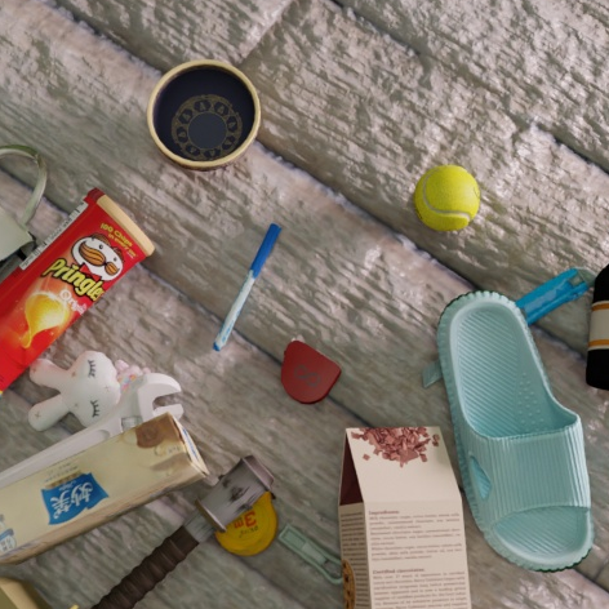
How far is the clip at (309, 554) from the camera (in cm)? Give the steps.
Endpoints: (280, 530), (341, 578)
Physical size ≈ 7.4 cm
Size in pixels = √((341 − 280)² + (578 − 530)²) = 78 px
Focal length ≈ 1180 px
Distance = focal length × physical size / size in pixels = 1180 × 7.4 / 78 = 111.9 cm
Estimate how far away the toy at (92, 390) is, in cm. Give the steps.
Endpoints: (30, 379), (143, 369)
Physical size ≈ 11.1 cm
Size in pixels = √((143 − 30)² + (379 − 369)²) = 113 px
Distance = focal length × physical size / size in pixels = 1180 × 11.1 / 113 = 115.9 cm
